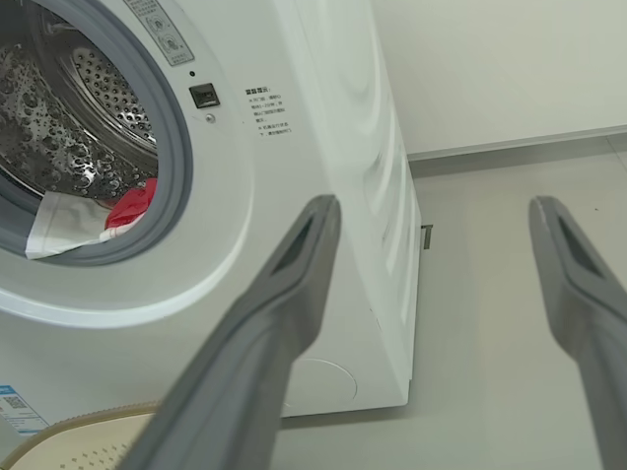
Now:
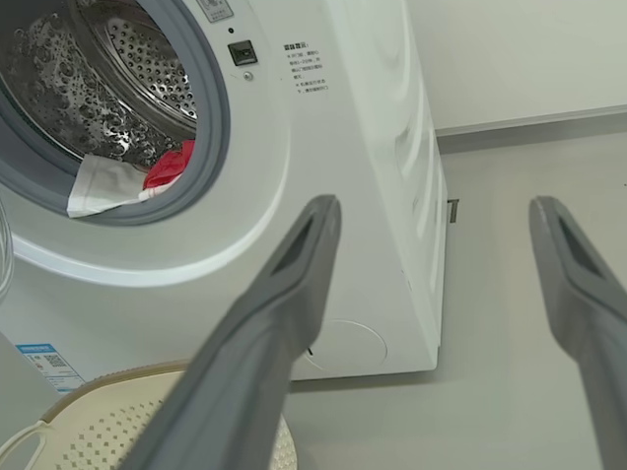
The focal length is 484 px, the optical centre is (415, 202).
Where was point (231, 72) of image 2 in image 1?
[192, 114]
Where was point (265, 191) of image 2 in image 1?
[230, 230]
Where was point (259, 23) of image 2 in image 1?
[220, 67]
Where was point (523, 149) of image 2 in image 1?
[497, 172]
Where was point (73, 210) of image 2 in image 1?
[32, 251]
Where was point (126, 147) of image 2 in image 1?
[91, 178]
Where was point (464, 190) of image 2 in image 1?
[438, 216]
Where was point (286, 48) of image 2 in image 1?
[248, 93]
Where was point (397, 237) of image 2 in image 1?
[366, 275]
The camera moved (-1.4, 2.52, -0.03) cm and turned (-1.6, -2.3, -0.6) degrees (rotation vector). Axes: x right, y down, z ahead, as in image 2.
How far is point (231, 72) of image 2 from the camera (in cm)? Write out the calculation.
Same point in image 1: (192, 114)
Lens distortion: small
With the camera's turn undone = (192, 114) rotated by (1.6, 2.3, 0.6) degrees = (215, 99)
Parallax in y = 99 - 72 = 27 px
Pixels from centre = 99 - 202 = -103 px
Depth = (focal length · move down - pixels from centre · move ahead) / parallax = (484 · 2.52 - (-103) · (-0.03)) / 27 = (1219.68 - 3.09) / 27 = 1216.59 / 27 = 45.1 cm
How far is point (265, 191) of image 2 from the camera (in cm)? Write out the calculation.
Same point in image 1: (230, 230)
Lens distortion: small
With the camera's turn undone = (230, 230) rotated by (1.6, 2.3, 0.6) degrees = (252, 214)
Parallax in y = 214 - 191 = 23 px
Pixels from centre = 214 - 202 = 12 px
Depth = (focal length · move down - pixels from centre · move ahead) / parallax = (484 · 2.52 - 12 · (-0.03)) / 23 = (1219.68 - (-0.36)) / 23 = 1220.04 / 23 = 53.0 cm
